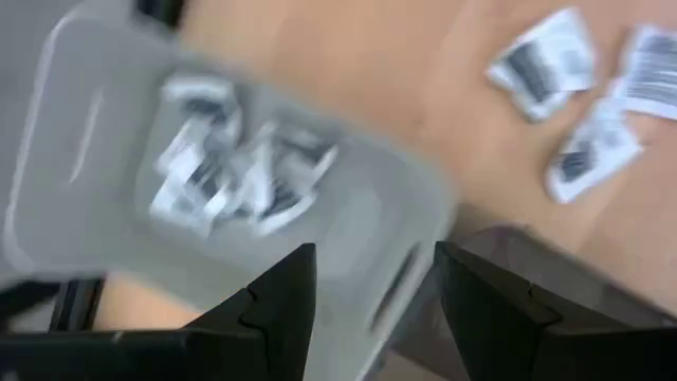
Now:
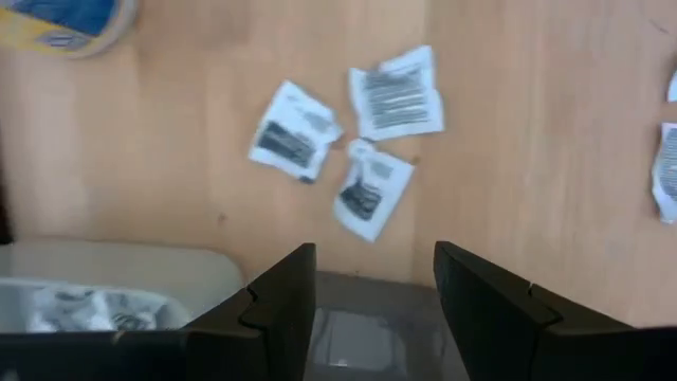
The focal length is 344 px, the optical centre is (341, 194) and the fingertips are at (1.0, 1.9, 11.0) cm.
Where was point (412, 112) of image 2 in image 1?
[674, 92]
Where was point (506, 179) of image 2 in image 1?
out of view
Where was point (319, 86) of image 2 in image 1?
[597, 28]
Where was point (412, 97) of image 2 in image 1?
out of view
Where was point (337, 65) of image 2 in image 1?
[628, 15]
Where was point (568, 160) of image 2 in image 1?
out of view
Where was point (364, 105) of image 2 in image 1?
[632, 66]
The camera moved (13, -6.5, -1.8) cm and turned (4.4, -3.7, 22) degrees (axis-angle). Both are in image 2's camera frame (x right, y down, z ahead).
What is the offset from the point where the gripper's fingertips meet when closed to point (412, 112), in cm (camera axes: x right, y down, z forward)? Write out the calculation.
Match in image 1: (674, 92)
Lens distortion: small
With the camera's turn undone = (674, 92) rotated by (-4.4, 3.7, -22) degrees = (646, -9)
Parallax in x = 646 - 412 = 234 px
Pixels from centre = 646 - 341 = 305 px
Depth = (focal length * move right - pixels from centre * move ahead) / parallax = (344 * 13 - 305 * (-1.8)) / 234 = (4472 - (-549)) / 234 = 5021 / 234 = 21.5 cm
Right of the camera = (x - centre x) * depth / focal length = (412 - 341) * 21.5 / 344 = 4.4 cm
Down from the camera = (y - centre y) * depth / focal length = (112 - 194) * 21.5 / 344 = -5.1 cm
From the fingertips = (right, down, depth) - fingertips = (4.4, -5.1, 21.5) - (1.0, 1.9, 11.0) = (3.4, -7.0, 10.5) cm
Between the fingers? no
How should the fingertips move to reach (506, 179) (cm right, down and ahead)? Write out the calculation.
Match in image 1: out of view, so can't triangulate
Estimated depth: about 21.5 cm
Right of the camera = (x - centre x) * depth / focal length = (506 - 341) * 21.5 / 344 = 10.3 cm
Down from the camera = (y - centre y) * depth / focal length = (179 - 194) * 21.5 / 344 = -0.9 cm
From the fingertips = (right, down, depth) - fingertips = (10.3, -0.9, 21.5) - (1.0, 1.9, 11.0) = (9.3, -2.8, 10.5) cm
Between the fingers? no
